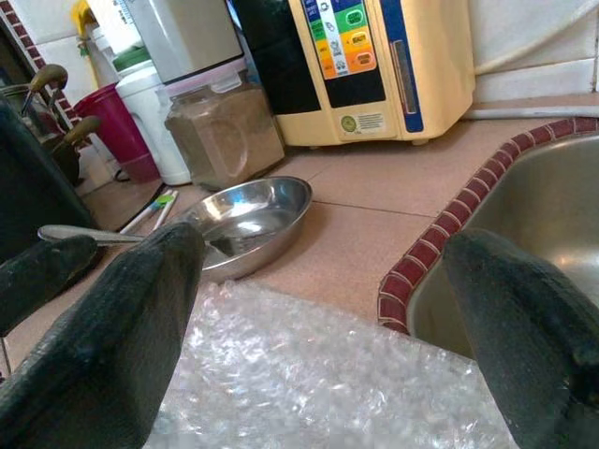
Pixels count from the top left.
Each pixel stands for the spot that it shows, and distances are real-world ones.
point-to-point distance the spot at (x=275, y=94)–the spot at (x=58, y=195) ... 0.271 meters
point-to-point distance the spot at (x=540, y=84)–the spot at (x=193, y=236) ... 0.462 meters
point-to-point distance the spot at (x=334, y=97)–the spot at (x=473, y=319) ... 0.358 meters
